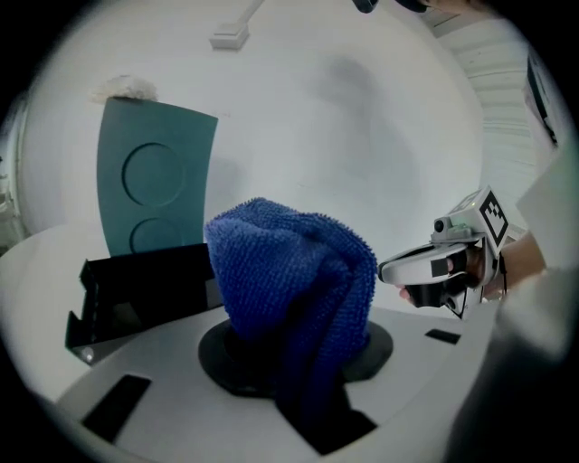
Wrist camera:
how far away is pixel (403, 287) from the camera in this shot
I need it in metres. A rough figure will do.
I'd estimate 0.14 metres.
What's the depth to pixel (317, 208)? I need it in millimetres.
It's roughly 402 millimetres from the lens.
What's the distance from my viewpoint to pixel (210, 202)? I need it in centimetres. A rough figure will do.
34 centimetres or so.
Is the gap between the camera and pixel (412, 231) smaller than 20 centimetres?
no
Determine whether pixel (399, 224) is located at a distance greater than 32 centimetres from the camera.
yes
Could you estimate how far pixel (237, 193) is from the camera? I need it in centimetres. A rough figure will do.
35 centimetres, roughly.
